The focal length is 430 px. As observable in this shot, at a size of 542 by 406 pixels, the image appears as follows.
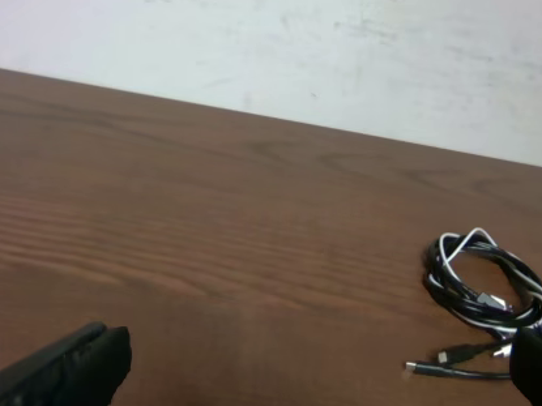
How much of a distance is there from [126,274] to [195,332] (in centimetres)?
7.4

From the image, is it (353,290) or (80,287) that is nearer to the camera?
(80,287)

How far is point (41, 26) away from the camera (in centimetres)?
57.6

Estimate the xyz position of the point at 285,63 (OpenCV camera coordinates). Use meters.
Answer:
(0.021, -0.187, 0.565)

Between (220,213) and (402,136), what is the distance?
1.070ft

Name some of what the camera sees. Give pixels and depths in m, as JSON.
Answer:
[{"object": "white wall", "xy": [426, 39], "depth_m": 0.526}]

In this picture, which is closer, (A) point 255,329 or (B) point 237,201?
(A) point 255,329

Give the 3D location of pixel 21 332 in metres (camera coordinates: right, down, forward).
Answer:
(-0.152, 0.079, 0.282)

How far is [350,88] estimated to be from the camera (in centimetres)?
57.2

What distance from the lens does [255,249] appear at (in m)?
0.370

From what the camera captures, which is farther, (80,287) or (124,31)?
(124,31)

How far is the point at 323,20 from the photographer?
1.737 ft

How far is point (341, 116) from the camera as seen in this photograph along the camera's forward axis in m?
0.595

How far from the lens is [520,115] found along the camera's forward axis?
56.4 centimetres

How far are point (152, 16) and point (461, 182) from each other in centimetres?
44.9

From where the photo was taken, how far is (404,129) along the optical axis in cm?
59.5

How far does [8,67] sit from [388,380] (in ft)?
2.043

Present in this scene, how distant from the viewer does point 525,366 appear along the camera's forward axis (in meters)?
0.092
